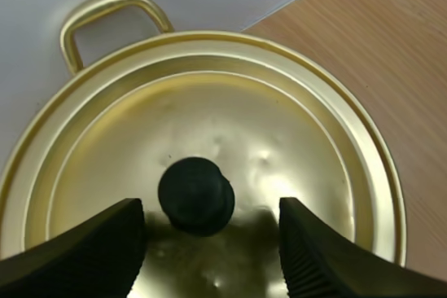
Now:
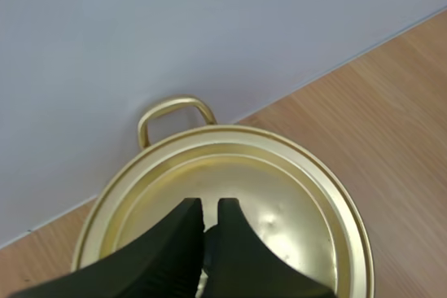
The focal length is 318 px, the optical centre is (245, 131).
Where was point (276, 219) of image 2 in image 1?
[272, 155]
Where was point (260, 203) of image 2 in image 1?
[250, 134]
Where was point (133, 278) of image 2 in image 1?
on the gripper
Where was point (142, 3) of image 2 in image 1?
out of view
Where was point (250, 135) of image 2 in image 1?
[233, 47]
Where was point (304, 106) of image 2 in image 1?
[301, 21]
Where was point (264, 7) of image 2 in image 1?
out of view
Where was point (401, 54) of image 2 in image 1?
out of view
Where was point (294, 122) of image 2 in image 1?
[289, 42]
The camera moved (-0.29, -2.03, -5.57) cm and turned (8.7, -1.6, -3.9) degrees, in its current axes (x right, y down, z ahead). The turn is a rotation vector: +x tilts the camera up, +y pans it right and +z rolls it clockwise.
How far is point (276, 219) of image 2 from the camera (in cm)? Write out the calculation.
Match in image 1: (272, 155)
Lens distortion: small
With the camera's turn undone = (272, 155) rotated by (-8.7, 1.6, 3.9) degrees = (278, 207)
Shift in y = 207 − 219 = -12 px
Pixels from centre = 207 − 131 = 76 px
Depth = (focal length × move down − pixels from centre × move ahead) / shift = (318 × (-2.03) − 76 × (-5.57)) / (-12) = (-645.54 − (-423.32)) / (-12) = -222.22 / (-12) = 18.5 cm
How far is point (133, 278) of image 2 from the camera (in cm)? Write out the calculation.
Match in image 1: it moves with the camera, so can't triangulate
Depth by eye ≈ 6.3 cm
